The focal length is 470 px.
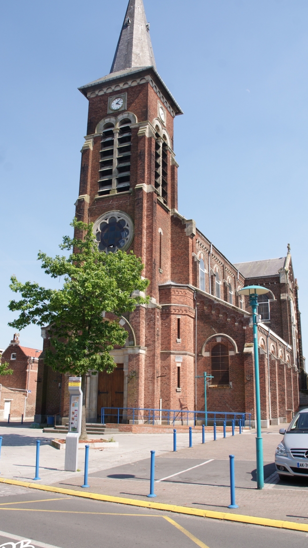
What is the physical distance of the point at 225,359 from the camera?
2758cm

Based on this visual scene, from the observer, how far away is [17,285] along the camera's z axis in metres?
18.5

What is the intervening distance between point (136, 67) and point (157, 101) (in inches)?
128

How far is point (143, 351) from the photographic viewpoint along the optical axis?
25763mm

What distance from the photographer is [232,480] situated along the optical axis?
853 centimetres

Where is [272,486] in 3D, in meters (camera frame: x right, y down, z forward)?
(2.59, 4.64, 10.37)

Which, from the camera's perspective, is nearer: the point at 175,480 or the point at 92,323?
the point at 175,480

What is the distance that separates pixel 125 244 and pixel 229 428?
12.2 m

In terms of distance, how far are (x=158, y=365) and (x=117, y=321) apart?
717 centimetres

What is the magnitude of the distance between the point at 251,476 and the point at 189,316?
16944 mm

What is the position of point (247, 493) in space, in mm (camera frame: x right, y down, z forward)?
(1896, 4479, 9690)

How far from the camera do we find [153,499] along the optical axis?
9.23 metres

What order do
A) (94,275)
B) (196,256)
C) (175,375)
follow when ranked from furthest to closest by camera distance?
(196,256)
(175,375)
(94,275)

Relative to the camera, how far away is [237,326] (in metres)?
27.6

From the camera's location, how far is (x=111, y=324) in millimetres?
18863

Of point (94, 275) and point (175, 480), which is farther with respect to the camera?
point (94, 275)

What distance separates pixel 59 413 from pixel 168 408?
23.4 feet

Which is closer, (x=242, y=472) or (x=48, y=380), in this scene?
(x=242, y=472)

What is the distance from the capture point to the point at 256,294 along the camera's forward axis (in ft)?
36.4

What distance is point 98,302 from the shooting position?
1745 cm

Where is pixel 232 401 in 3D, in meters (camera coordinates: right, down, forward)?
(4.41, 7.13, 26.48)

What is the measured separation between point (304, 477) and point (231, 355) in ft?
55.7

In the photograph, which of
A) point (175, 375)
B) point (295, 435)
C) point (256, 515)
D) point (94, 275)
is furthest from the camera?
point (175, 375)
